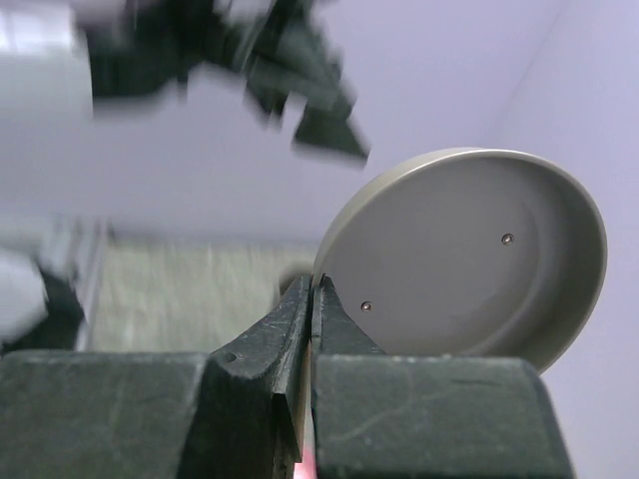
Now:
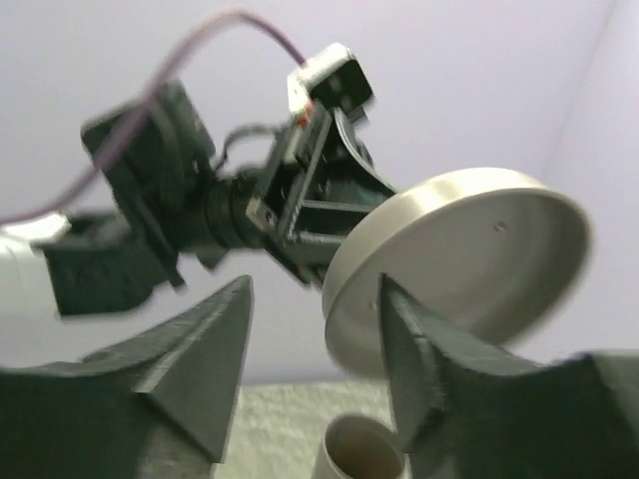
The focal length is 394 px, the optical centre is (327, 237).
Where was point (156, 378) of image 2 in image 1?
on the gripper
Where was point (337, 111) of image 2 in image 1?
out of view
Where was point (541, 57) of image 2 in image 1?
out of view
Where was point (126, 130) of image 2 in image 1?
moved
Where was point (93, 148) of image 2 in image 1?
moved
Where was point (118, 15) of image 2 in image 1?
out of view
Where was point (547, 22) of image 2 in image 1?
out of view
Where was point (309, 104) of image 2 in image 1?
out of view
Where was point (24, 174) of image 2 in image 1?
out of view
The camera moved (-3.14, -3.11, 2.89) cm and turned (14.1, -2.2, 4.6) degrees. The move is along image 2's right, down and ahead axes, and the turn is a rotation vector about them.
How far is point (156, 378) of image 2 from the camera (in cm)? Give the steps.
Match in image 1: it moves with the camera, so can't triangulate
Estimated depth ≈ 7.1 cm
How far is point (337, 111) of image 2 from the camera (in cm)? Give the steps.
Match in image 1: out of view, so can't triangulate
Estimated depth ≈ 24.3 cm
